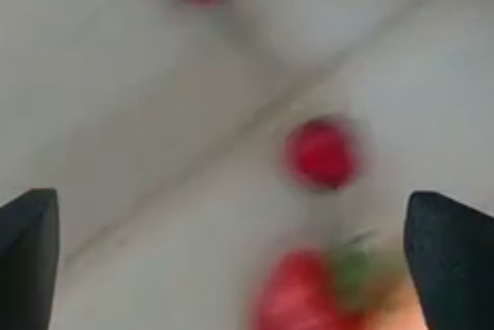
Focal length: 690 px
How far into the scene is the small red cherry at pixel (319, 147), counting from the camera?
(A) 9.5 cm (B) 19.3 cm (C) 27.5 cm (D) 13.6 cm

B

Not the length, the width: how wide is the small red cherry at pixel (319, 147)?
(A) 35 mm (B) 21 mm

B

